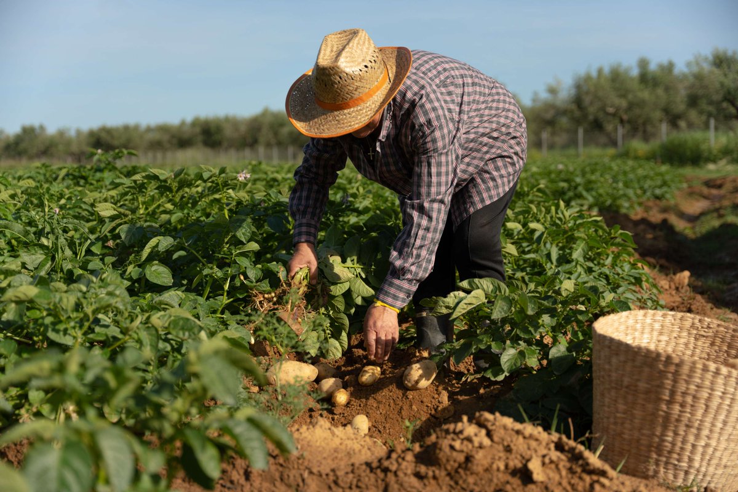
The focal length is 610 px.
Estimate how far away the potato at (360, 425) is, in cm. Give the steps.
Opposite edges: (361, 414), (361, 435)
True size ~ 7.8 cm
Size in the image = 435 - 414 = 21 px
Distance from the camera = focal length * true size / size in the image = 610 * 7.8 / 21 = 226.6 cm
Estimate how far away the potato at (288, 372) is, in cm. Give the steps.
Opposite edges: (266, 373), (318, 372)
True size ~ 20.0 cm
Size in the image = sqrt((318 - 266)**2 + (373 - 372)**2) = 52 px
Distance from the camera = focal length * true size / size in the image = 610 * 20.0 / 52 = 234.6 cm
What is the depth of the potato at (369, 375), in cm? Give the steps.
Opposite edges: (358, 376), (380, 376)
True size ~ 9.1 cm
Size in the image = 380 - 358 = 22 px
Distance from the camera = focal length * true size / size in the image = 610 * 9.1 / 22 = 252.3 cm
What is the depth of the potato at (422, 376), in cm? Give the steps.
Opposite edges: (403, 375), (436, 375)
True size ~ 12.6 cm
Size in the image = 436 - 403 = 33 px
Distance from the camera = focal length * true size / size in the image = 610 * 12.6 / 33 = 232.9 cm
